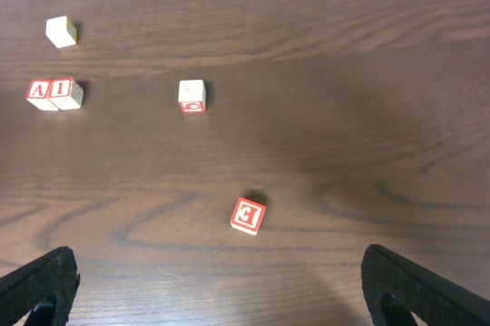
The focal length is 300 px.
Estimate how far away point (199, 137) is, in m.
0.380
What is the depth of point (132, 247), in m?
0.343
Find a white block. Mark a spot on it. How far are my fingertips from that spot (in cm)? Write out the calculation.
Where the fingertips would meet: at (214, 269), depth ~ 9.5 cm
White block: at (61, 31), depth ~ 42.7 cm
Ahead = object depth - fingertip depth = 42.7 - 9.5 = 33.2 cm
Right of the fingertips ~ -22.5 cm
Down from the fingertips ~ -22.6 cm
Total distance = sqrt(ahead**2 + right**2 + down**2) = sqrt(33.2**2 + (-22.5)**2 + (-22.6)**2) = 46.0 cm
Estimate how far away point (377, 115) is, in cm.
36.7
